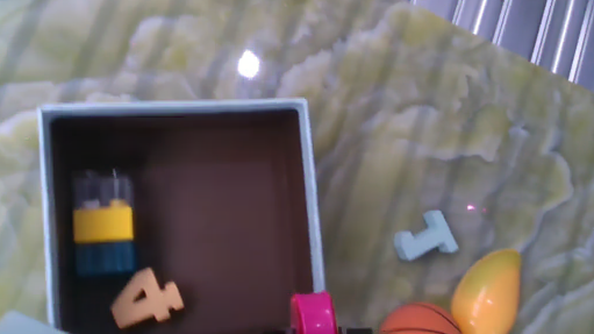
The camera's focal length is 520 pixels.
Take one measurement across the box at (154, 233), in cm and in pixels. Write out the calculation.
Physical span ≈ 14.7 cm
Edges: (44, 239), (318, 226)
Span in pixels = √((318 − 44)² + (239 − 226)²) = 274 px
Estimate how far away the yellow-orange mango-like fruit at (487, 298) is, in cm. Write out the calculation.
Physical span ≈ 4.9 cm
Edges: (453, 296), (519, 301)
Span in pixels = √((519 − 453)² + (301 − 296)²) = 66 px
Distance = focal length × physical span ÷ span in pixels = 520 × 4.9 ÷ 66 = 38.6 cm
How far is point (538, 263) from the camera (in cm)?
42.8
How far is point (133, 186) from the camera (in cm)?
34.3
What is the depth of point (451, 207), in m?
0.412
